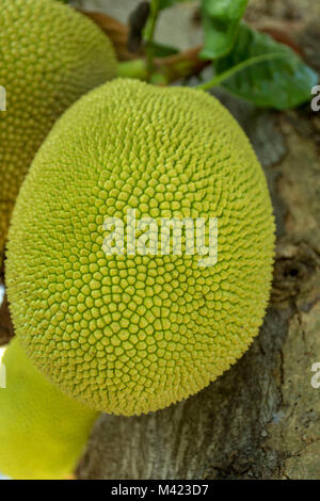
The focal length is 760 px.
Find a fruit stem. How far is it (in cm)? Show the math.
Location: (238, 69)
Opposite edges: (196, 87), (285, 54)
Size in the image = √((285 - 196)² + (87 - 54)²) = 95 px
Real size ≈ 10.8 cm
Depth = focal length · real size / size in the image = 760 · 10.8 / 95 = 86.4 cm
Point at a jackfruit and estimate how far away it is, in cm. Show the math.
Location: (125, 290)
Opposite edges: (115, 411), (163, 89)
Size in the image = √((163 - 115)² + (411 - 89)²) = 326 px
Real size ≈ 29.6 cm
Depth = focal length · real size / size in the image = 760 · 29.6 / 326 = 69.0 cm
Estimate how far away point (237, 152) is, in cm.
73.5
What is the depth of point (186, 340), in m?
0.670
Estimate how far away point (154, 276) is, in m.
0.664
